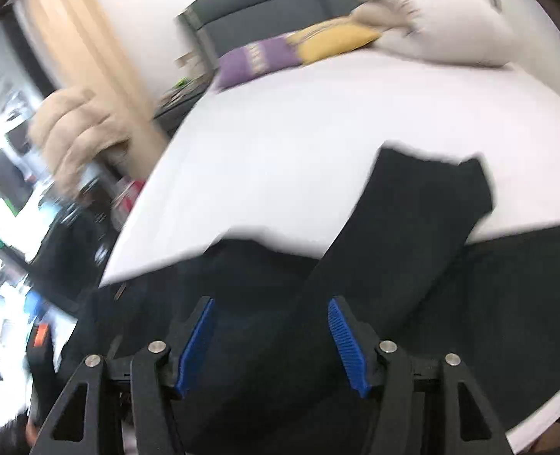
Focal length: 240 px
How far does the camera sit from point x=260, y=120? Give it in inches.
23.4 in
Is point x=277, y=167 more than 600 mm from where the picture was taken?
nope
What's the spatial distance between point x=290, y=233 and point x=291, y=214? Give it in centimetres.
3.3 cm
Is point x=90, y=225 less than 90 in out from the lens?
yep
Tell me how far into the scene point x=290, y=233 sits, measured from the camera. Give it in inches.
12.7 in
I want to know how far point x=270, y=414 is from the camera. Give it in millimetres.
164 mm
